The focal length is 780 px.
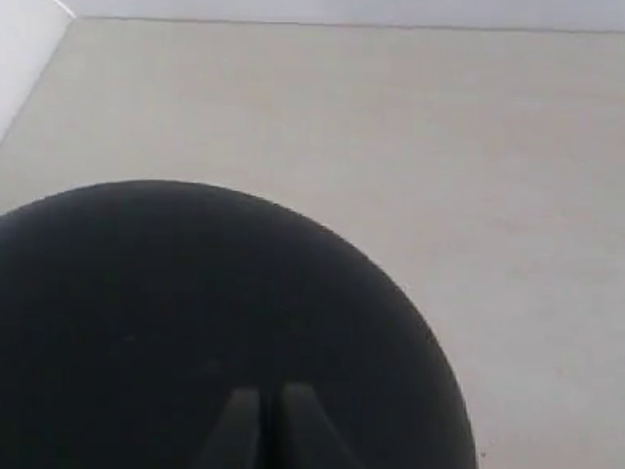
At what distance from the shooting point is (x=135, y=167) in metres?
0.856

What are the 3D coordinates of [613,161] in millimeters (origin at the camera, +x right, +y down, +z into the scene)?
(210, -51, 565)

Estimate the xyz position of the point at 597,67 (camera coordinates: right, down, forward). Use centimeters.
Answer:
(21.4, -12.6, 60.8)

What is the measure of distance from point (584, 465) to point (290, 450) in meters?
0.435

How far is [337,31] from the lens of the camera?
782 mm

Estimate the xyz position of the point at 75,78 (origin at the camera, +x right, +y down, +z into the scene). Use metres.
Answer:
(-0.311, -0.204, 1.014)

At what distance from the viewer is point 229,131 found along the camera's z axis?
800 mm

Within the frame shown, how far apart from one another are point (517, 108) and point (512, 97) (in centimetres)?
1.2

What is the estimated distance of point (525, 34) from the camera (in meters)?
0.658

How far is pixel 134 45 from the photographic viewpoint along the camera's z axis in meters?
0.977

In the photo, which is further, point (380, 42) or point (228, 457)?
point (380, 42)

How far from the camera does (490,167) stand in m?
0.615

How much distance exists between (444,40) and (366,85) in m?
0.079

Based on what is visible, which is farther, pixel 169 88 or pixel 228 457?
pixel 169 88

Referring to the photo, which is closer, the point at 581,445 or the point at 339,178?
the point at 581,445

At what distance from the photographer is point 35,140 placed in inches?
39.25

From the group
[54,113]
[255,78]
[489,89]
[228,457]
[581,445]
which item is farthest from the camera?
[54,113]

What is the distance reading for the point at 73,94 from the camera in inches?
39.37

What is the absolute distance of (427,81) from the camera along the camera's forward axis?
2.263ft

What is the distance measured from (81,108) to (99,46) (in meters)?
0.101

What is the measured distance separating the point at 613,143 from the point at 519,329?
151mm

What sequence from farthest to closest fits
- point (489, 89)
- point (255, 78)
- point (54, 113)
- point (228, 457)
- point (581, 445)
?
1. point (54, 113)
2. point (255, 78)
3. point (489, 89)
4. point (581, 445)
5. point (228, 457)

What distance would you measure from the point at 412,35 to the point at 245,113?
185 mm
